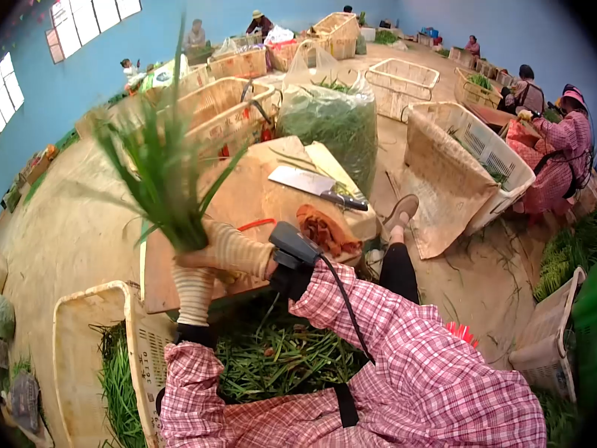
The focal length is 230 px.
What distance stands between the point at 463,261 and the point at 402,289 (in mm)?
401

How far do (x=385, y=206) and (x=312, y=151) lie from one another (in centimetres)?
51.0

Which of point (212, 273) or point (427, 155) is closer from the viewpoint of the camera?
point (212, 273)

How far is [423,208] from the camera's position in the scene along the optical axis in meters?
1.023

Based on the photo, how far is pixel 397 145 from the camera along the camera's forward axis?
1.376 metres

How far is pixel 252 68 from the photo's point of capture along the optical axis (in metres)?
2.293

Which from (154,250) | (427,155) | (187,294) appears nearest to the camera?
(187,294)

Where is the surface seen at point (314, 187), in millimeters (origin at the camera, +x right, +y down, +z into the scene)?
(44, -99, 609)

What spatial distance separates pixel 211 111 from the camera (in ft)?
3.654

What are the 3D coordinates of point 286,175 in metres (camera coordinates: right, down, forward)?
(-0.035, -0.136, 0.640)

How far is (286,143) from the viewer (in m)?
0.739

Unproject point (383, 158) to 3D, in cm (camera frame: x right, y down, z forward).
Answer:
(51.3, -39.4, 127.4)

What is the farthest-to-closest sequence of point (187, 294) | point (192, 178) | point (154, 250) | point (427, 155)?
1. point (427, 155)
2. point (154, 250)
3. point (187, 294)
4. point (192, 178)

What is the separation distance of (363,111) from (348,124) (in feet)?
0.276

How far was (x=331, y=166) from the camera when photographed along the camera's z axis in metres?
0.681

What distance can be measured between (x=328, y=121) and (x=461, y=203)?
67.6 cm

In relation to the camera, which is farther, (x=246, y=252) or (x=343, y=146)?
(x=343, y=146)

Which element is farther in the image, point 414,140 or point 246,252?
point 414,140

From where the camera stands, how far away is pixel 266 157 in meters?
0.704

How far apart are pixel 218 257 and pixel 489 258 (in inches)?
48.16

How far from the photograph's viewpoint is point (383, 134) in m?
1.466

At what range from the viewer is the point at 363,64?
289.6 centimetres

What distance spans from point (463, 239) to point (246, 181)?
102.3 cm
